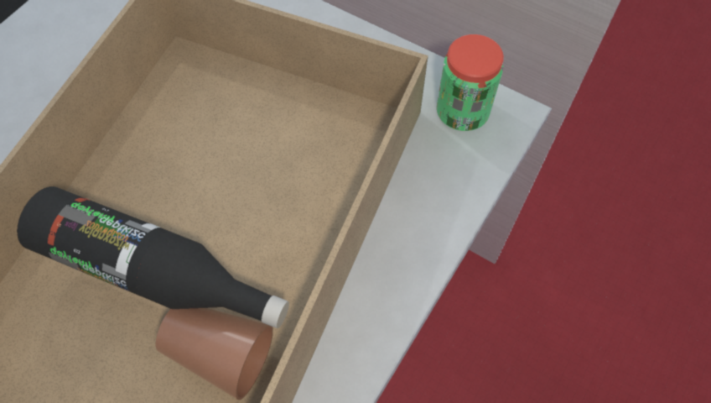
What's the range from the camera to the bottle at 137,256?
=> 65.8 centimetres
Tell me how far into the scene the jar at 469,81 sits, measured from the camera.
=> 79.3 centimetres
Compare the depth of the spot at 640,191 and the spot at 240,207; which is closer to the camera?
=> the spot at 240,207
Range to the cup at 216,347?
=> 66.3 centimetres
